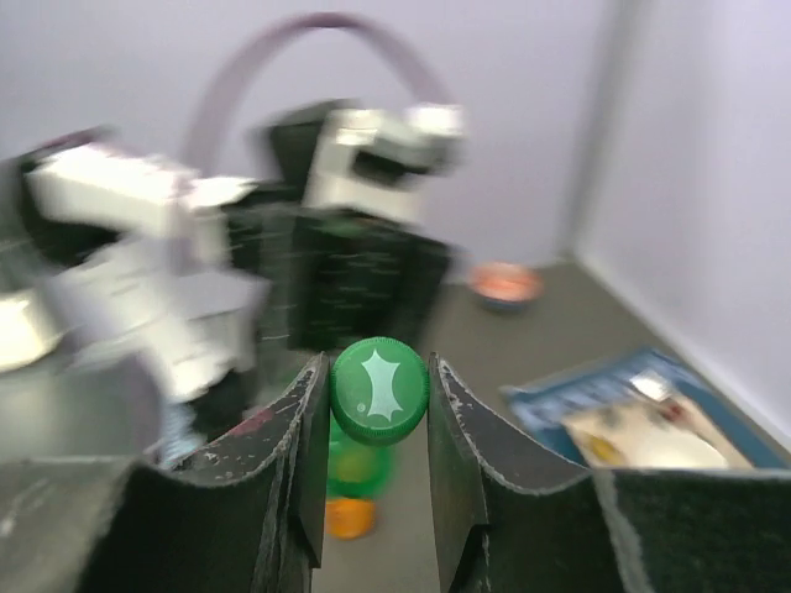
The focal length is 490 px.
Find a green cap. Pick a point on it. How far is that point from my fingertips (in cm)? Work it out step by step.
Where the fingertips would meet: pixel (383, 366), depth ≈ 14.9 cm
Green cap: pixel (380, 376), depth ≈ 12.9 cm
Forward = object depth - fingertip depth = 12.9 - 14.9 = -2.0 cm
Right of the fingertips ≈ 0.0 cm
Down from the fingertips ≈ 0.0 cm
Straight-line distance = √(forward² + right² + down²) = √((-2.0)² + 0.0² + 0.0²) = 2.0 cm
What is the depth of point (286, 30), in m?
0.670
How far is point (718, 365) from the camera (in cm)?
78.8
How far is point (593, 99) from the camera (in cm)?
89.4
